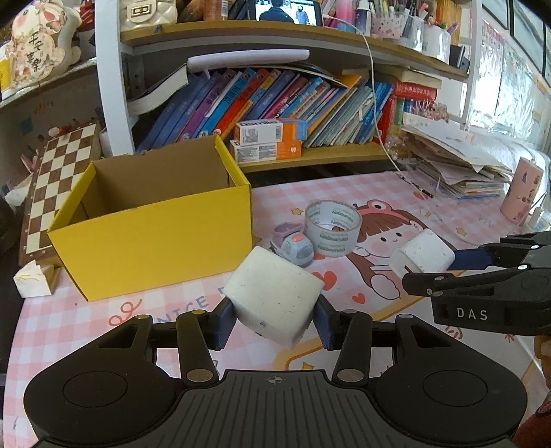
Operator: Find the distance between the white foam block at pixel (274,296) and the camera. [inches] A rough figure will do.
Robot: Looks like 5 in.
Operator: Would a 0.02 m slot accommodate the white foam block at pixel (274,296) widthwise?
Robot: No
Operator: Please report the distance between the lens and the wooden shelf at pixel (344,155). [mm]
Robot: It's roughly 573 mm from the lens.
